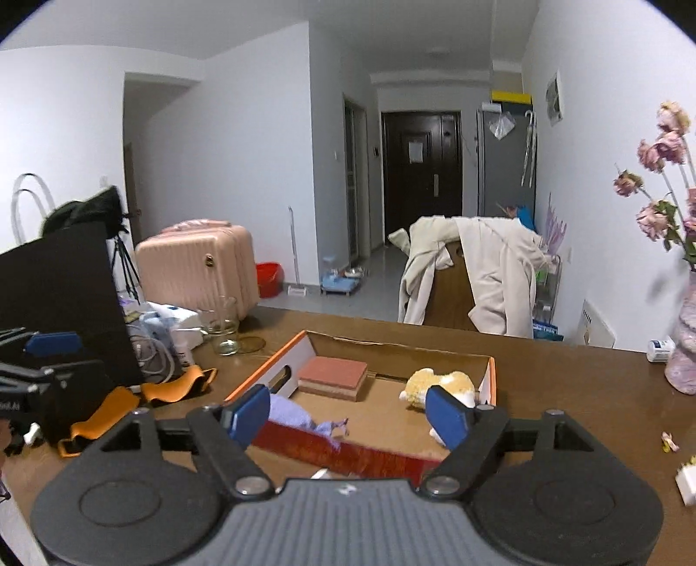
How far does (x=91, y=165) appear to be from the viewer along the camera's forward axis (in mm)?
1791

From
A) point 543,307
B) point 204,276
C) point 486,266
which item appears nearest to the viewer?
point 204,276

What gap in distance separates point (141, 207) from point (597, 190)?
4.708 meters

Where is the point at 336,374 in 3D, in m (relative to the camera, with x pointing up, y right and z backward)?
(-0.096, -0.022, -0.512)

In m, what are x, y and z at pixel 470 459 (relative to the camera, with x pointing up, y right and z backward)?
(-0.033, 0.028, -0.065)

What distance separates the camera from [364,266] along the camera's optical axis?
12.920ft

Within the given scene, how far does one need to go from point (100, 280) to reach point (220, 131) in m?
3.087

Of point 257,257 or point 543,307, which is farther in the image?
point 257,257

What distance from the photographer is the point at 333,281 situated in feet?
9.984

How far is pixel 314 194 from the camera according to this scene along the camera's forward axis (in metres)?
2.759

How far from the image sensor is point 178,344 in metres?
0.555

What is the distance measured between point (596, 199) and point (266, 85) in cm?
283.3

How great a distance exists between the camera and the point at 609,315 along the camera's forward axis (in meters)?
0.976

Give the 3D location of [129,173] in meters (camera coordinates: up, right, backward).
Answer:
(1.929, -3.019, -3.367)

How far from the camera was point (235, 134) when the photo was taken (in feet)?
8.894

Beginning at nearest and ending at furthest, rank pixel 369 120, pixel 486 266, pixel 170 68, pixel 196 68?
pixel 486 266 < pixel 170 68 < pixel 196 68 < pixel 369 120

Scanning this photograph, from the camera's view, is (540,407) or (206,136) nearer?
(540,407)

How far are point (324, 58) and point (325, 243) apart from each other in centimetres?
194.5

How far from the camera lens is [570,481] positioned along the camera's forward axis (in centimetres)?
4.9

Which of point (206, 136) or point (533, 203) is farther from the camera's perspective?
point (206, 136)

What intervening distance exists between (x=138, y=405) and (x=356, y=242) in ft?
12.247

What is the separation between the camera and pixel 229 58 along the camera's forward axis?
2381mm

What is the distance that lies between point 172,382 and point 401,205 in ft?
14.950
